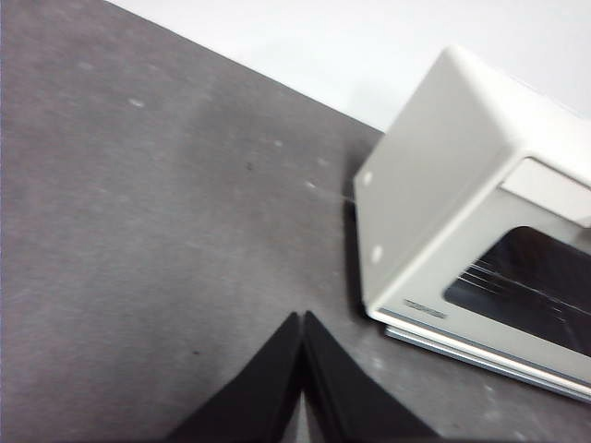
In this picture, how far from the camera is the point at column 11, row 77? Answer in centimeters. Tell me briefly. In camera coordinates, the point at column 11, row 77 has a depth of 41.8 cm.
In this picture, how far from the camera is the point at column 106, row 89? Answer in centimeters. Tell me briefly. In camera coordinates, the point at column 106, row 89 has a depth of 47.5 cm.
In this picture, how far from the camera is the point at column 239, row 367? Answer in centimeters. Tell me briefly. In camera coordinates, the point at column 239, row 367 has a depth of 29.8 cm.
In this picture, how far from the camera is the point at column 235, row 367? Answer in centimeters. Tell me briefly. In camera coordinates, the point at column 235, row 367 has a depth of 29.7 cm.
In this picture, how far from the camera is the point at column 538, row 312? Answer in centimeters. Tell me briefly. In camera coordinates, the point at column 538, row 312 has a depth of 48.8 cm.
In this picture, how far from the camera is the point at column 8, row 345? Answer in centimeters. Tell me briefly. In camera coordinates, the point at column 8, row 345 has a depth of 24.3 cm.
